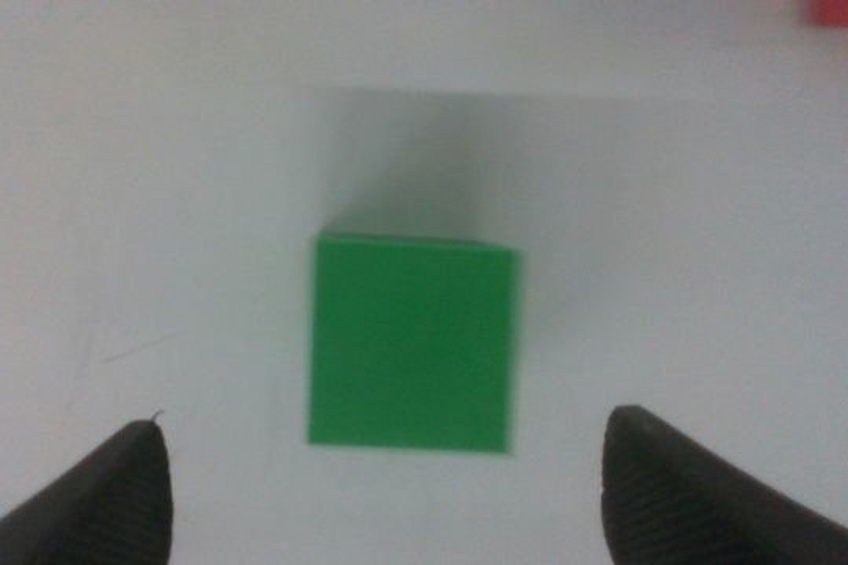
fingers to the green cube at pixel (412, 341) forward along the gripper's axis: 1.8 in
